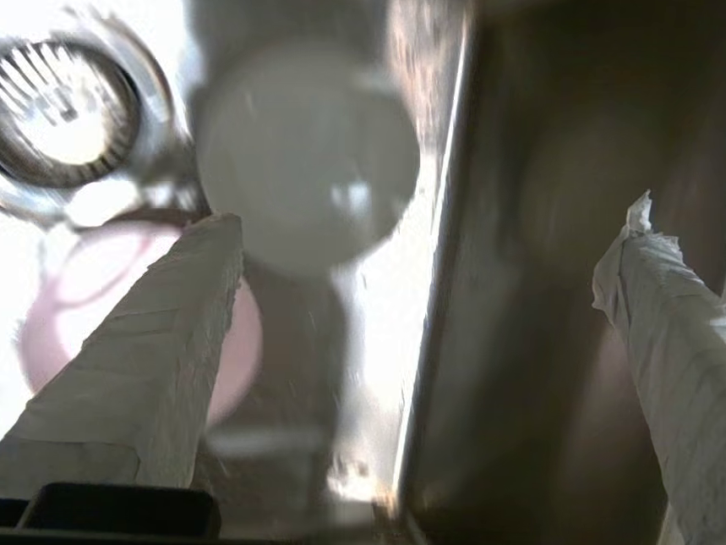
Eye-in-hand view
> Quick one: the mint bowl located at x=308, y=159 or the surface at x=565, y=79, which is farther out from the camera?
the mint bowl located at x=308, y=159
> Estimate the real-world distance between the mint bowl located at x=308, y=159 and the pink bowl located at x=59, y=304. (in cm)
17.3 centimeters
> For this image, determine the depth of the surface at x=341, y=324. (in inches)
15.0 inches
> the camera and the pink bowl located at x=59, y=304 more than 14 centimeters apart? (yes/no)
yes
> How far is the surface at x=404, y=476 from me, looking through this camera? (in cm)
40.3 centimeters
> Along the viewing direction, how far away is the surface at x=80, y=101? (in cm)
30.6 centimeters
